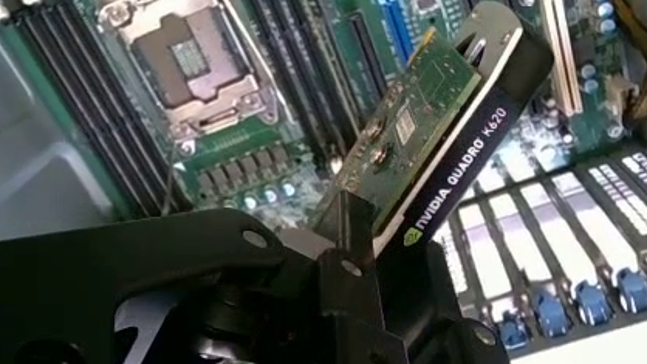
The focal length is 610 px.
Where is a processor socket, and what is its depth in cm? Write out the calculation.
Position in the image: (183, 34)
Edges: (142, 75), (243, 25)
Apparent size = sqrt((243 - 142)^2 + (75 - 25)^2) = 113 px
Real size: about 6.5 cm
Distance = focal length * real size / apparent size = 610 * 6.5 / 113 = 35.1 cm
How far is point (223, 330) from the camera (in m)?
0.107
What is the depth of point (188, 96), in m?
0.354
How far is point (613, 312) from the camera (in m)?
0.286
